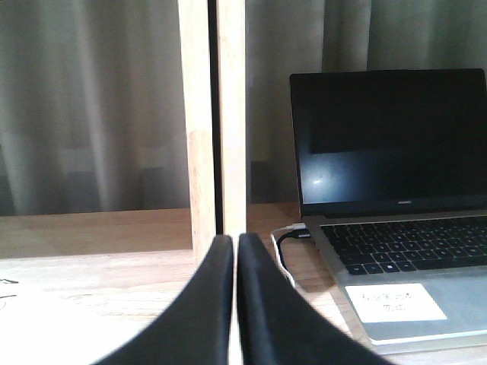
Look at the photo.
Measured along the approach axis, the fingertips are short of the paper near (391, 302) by 189 mm.
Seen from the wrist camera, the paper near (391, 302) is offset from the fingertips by 159 mm right.
